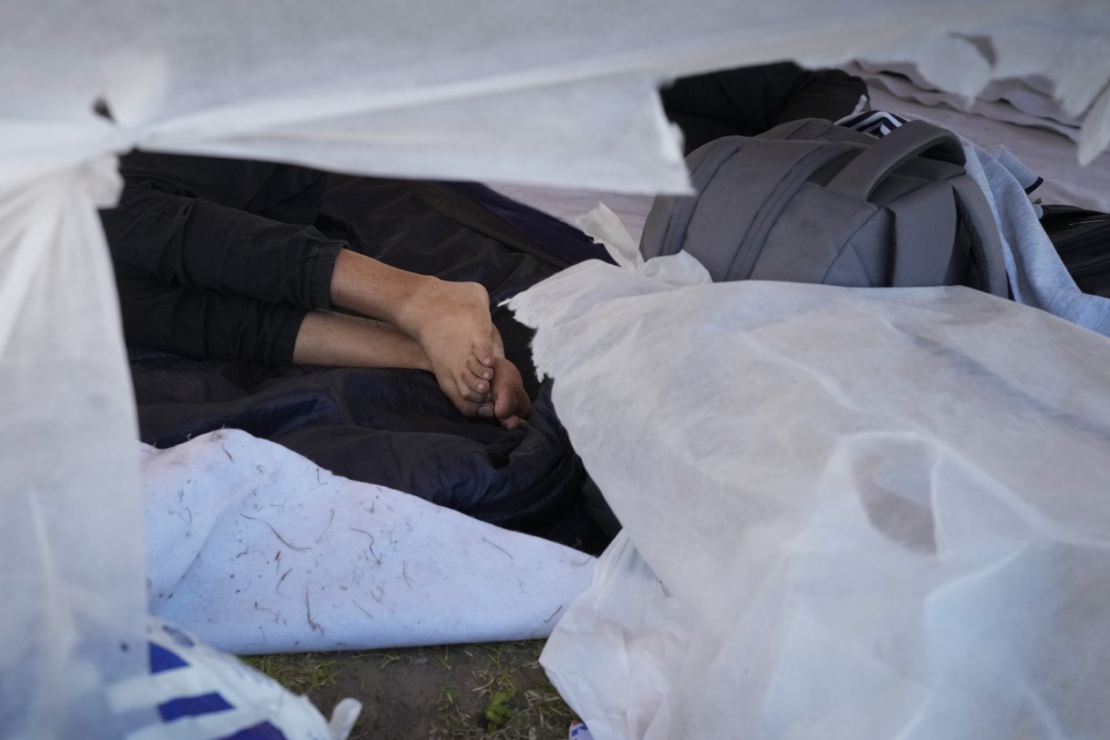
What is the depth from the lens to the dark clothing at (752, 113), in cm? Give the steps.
Opposite edges: (669, 120), (860, 78)
Real size across the view ≈ 36.8 cm
Apparent size = √((860 - 669)² + (120 - 78)²) = 196 px
Focal length ≈ 1120 px
Depth = focal length × real size / apparent size = 1120 × 36.8 / 196 = 210.3 cm
